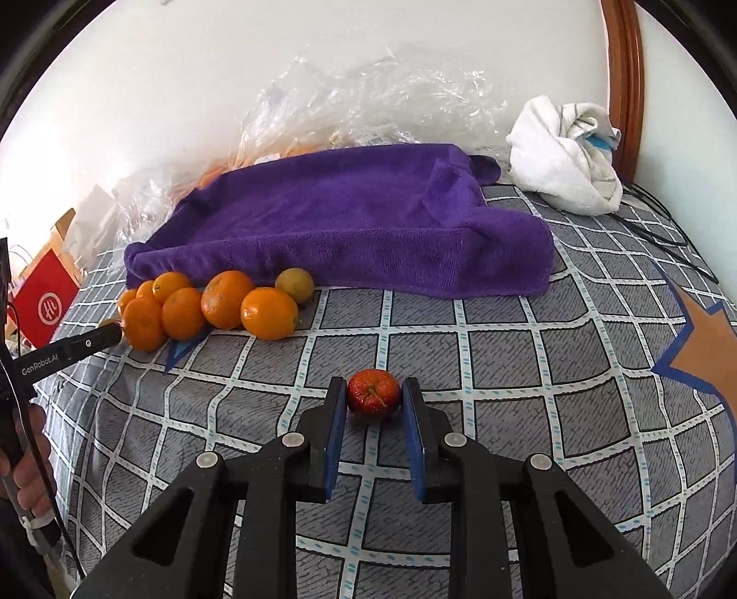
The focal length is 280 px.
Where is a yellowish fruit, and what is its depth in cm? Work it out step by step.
Position in the image: (295, 281)
Edge pixels: (281, 272), (312, 294)
Size in the image = √((312 − 281)² + (294 − 272)²) = 38 px
Actual size ≈ 2.5 cm
Depth = focal length × actual size / size in the image = 280 × 2.5 / 38 = 18.4 cm
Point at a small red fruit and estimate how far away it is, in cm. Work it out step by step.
Position in the image: (374, 394)
Edge pixels: (374, 369), (374, 415)
Size in the image = 415 − 369 = 46 px
Actual size ≈ 1.9 cm
Depth = focal length × actual size / size in the image = 280 × 1.9 / 46 = 11.6 cm
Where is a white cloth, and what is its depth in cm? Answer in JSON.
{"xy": [553, 159], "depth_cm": 19.7}
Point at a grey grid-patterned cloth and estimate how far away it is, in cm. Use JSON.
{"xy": [553, 375], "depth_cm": 12.1}
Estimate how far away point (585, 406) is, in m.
0.105
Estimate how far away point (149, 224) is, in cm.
32.8
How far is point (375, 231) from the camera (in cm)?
16.3
